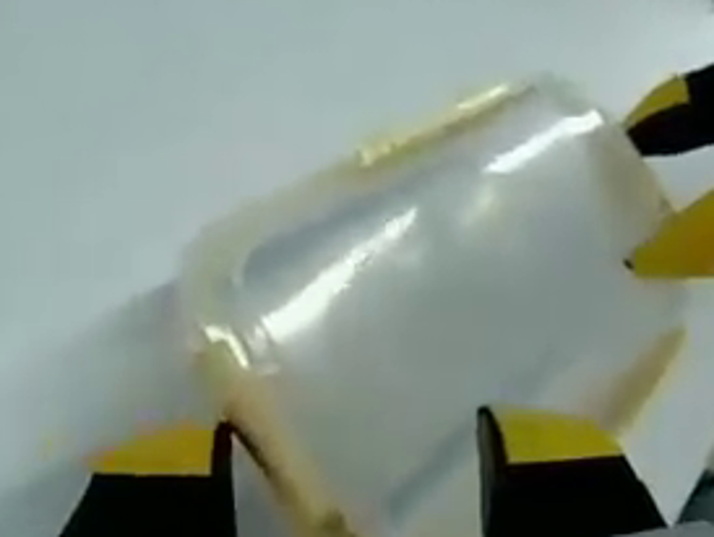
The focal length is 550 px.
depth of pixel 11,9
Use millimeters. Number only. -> 178
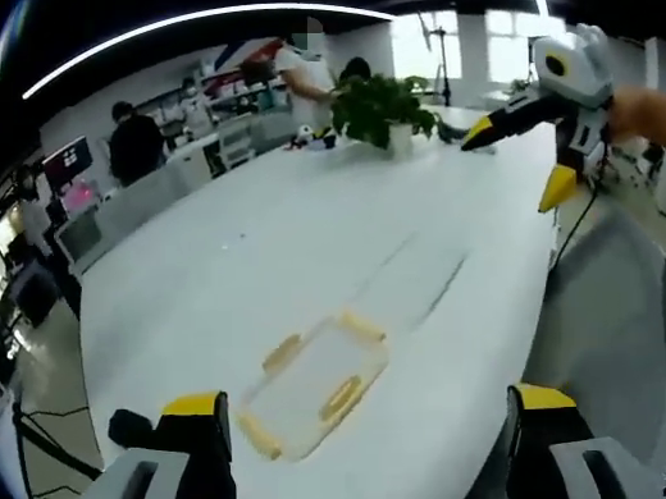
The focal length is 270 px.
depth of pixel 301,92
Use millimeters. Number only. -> 1447
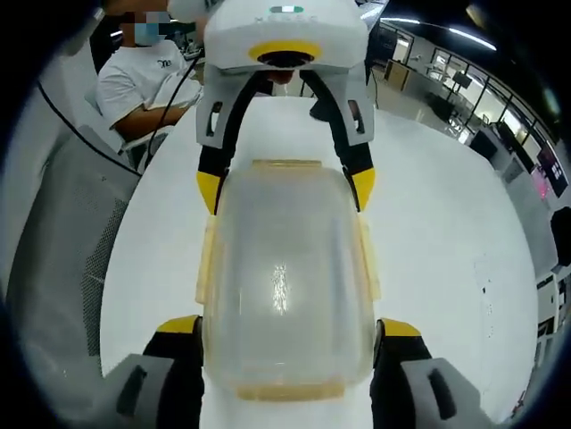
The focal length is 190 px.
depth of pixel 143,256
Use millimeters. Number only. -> 187
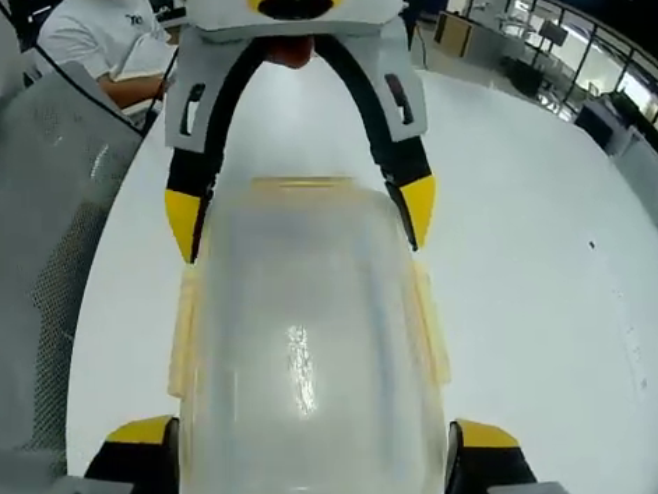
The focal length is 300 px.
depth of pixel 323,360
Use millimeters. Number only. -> 151
